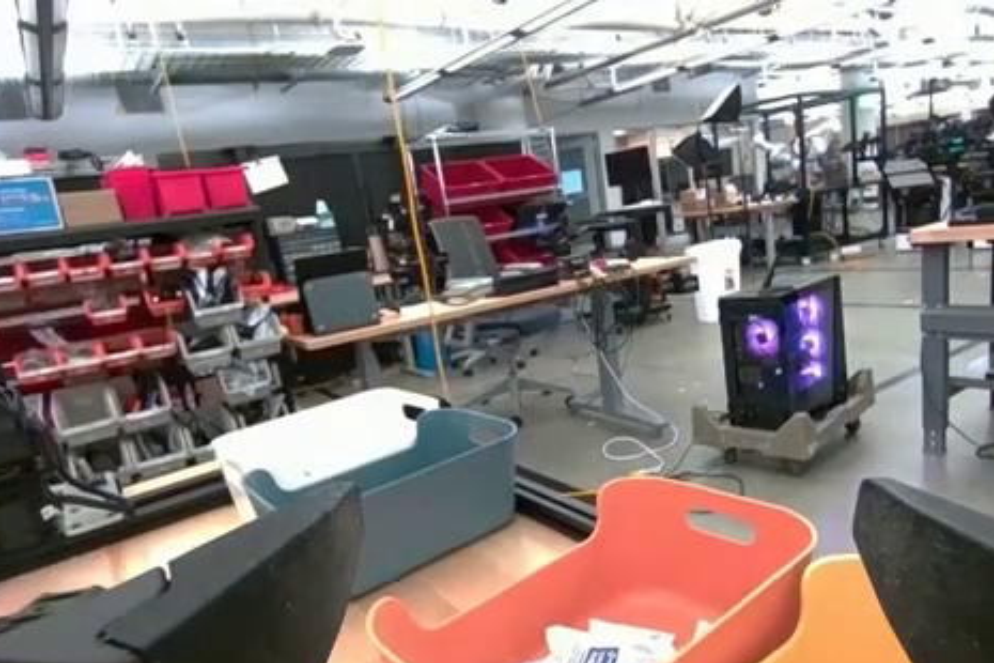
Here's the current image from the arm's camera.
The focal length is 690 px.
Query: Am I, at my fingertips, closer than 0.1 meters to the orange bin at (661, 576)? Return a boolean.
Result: false
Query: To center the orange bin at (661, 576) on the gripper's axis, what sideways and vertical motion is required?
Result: 0.067 meters right; 0.211 meters down
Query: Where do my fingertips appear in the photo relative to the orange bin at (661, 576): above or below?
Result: above
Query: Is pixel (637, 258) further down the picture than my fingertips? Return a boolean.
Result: false
